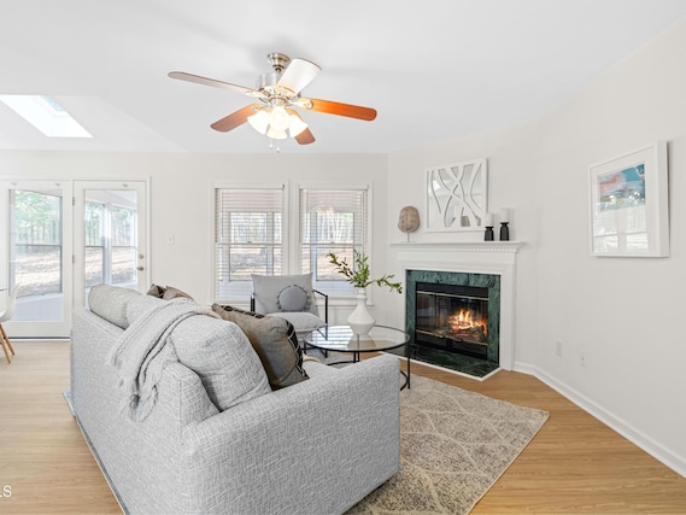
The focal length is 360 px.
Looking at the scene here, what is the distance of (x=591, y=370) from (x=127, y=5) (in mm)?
3562

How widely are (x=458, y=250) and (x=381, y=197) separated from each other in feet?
3.98

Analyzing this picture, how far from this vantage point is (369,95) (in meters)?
2.79

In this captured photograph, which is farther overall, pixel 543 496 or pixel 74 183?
pixel 74 183

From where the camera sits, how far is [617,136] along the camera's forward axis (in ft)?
7.38

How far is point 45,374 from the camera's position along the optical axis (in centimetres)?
328

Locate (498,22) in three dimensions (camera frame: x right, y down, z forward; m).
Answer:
(0.82, -1.24, 1.87)

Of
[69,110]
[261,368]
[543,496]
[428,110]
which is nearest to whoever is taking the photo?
[261,368]

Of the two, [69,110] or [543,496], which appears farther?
[69,110]

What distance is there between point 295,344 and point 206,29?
5.79ft

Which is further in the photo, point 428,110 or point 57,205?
point 57,205

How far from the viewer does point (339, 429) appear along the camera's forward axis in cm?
139

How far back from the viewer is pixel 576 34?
1962 millimetres

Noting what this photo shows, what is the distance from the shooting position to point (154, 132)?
13.0ft

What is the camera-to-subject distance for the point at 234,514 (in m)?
1.09

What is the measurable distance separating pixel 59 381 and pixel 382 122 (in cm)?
360

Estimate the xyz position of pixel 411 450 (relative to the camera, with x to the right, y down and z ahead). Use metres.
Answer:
(0.39, 1.08, 1.99)

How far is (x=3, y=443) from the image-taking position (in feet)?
6.98

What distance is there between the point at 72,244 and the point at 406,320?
411 cm

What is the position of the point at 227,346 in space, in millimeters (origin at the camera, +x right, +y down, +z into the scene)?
(-383, 297, 1216)

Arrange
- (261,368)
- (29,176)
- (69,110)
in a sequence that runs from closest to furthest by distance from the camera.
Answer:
(261,368) < (69,110) < (29,176)

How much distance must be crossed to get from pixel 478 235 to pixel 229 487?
10.4 ft

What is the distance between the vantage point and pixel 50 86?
9.15 ft
